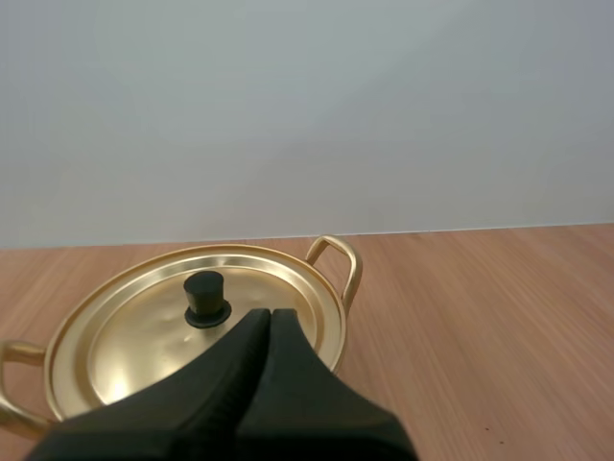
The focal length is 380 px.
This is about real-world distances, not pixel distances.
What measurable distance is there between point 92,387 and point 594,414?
31.1cm

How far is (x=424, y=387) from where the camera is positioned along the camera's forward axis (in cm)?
26.8

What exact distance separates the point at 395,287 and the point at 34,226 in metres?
0.40

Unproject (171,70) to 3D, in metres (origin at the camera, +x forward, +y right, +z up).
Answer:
(0.343, -0.132, 0.147)

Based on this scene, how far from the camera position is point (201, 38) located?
33.2 centimetres

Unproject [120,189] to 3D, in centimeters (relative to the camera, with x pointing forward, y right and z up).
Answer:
(39.8, -20.7, 4.3)

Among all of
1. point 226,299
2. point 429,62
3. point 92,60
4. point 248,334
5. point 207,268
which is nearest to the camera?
point 248,334

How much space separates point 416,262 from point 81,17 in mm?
390

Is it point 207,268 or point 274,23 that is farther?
point 274,23

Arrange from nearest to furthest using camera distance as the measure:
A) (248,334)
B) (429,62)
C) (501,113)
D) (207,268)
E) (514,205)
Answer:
(248,334)
(207,268)
(429,62)
(501,113)
(514,205)

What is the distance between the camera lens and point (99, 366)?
0.19 meters

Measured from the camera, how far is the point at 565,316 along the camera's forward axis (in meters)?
0.34

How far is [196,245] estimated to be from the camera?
1.419 feet

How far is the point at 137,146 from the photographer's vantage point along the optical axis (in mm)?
376

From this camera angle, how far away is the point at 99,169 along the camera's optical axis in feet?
1.26

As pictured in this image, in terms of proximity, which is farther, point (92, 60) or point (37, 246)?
point (37, 246)

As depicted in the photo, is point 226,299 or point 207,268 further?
point 207,268

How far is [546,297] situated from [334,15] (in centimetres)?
33.4

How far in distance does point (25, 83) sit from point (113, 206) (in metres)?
0.14

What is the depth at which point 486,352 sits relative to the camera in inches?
11.75

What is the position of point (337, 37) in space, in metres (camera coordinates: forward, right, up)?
(0.346, 0.022, 0.179)

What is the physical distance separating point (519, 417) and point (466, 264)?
0.18m

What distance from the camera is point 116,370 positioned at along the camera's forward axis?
18.6 centimetres
